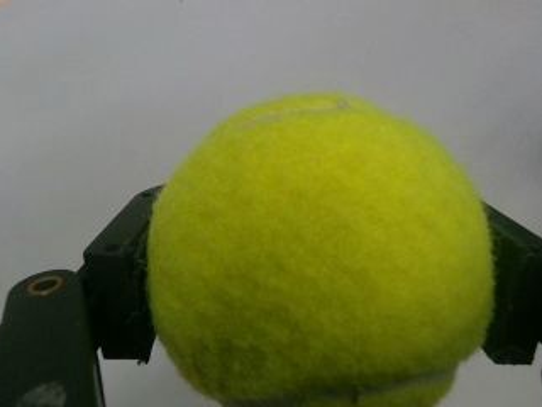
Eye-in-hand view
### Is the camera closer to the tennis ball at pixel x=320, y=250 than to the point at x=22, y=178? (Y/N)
Y

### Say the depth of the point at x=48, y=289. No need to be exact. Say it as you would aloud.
sixty-seven millimetres

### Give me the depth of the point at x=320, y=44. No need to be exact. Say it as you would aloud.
two hundred eighty-nine millimetres

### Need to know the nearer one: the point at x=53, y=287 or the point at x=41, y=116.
the point at x=53, y=287

